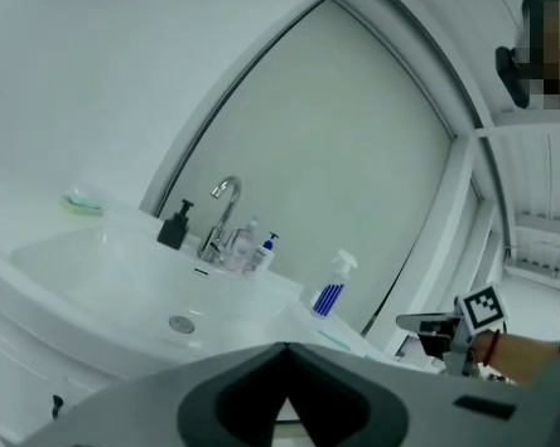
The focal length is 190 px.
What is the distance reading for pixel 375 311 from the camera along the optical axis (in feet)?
4.132

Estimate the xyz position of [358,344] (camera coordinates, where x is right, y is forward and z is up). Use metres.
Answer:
(0.232, 0.461, -0.352)

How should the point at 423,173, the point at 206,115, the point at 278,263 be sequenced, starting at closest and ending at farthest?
1. the point at 206,115
2. the point at 278,263
3. the point at 423,173

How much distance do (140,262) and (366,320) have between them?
145.4cm

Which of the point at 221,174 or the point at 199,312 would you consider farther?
the point at 221,174

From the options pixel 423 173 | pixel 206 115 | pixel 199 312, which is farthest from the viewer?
pixel 423 173

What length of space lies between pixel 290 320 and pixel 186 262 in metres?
0.350

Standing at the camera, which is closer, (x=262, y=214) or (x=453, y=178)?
(x=262, y=214)

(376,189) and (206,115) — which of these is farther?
(376,189)

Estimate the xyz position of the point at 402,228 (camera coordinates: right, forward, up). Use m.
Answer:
(0.894, 1.236, -0.017)

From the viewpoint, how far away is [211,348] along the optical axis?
38.6 centimetres

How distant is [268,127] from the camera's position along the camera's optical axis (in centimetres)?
84.3

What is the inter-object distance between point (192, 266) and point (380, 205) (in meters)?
1.107

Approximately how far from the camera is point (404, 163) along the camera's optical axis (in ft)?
3.833

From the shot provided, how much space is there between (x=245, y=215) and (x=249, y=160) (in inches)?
9.71

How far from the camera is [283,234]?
92.3cm

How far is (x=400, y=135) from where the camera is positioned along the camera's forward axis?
113.5 cm

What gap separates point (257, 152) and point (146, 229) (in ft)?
1.818

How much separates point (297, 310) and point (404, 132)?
53.69 inches

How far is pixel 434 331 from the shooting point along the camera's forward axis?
0.756 ft

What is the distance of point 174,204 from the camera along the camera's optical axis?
0.741 metres

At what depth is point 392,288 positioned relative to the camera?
1266 mm

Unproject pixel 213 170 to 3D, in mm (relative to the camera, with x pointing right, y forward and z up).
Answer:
(-279, 784, 228)
